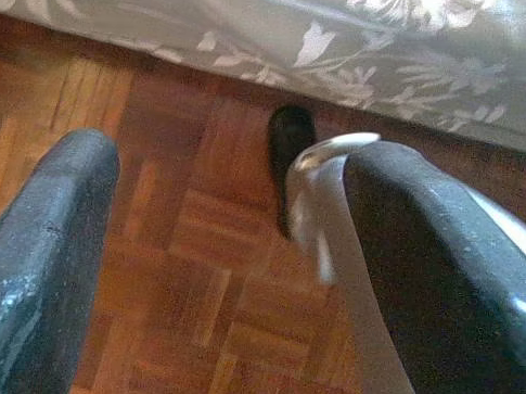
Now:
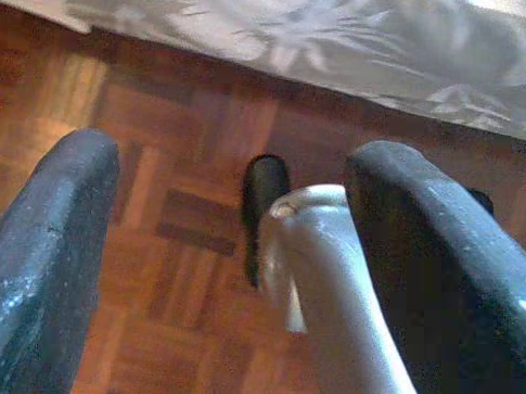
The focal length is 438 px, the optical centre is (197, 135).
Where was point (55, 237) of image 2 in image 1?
on the gripper
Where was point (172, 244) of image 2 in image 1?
hidden
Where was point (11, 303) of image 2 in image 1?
on the gripper
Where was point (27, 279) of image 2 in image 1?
on the gripper
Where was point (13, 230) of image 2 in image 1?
on the gripper
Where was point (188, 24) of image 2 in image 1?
out of view
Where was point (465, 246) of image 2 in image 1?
on the gripper
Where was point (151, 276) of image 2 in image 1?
out of view
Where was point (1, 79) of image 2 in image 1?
out of view
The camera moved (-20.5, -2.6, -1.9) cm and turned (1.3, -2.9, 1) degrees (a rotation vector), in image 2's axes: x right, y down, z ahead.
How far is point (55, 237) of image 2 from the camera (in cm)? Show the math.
Match in image 1: it moves with the camera, so can't triangulate
Estimated depth ≈ 6.3 cm
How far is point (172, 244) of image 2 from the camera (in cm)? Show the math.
Match in image 1: hidden, so can't triangulate
Estimated depth ≈ 69.8 cm
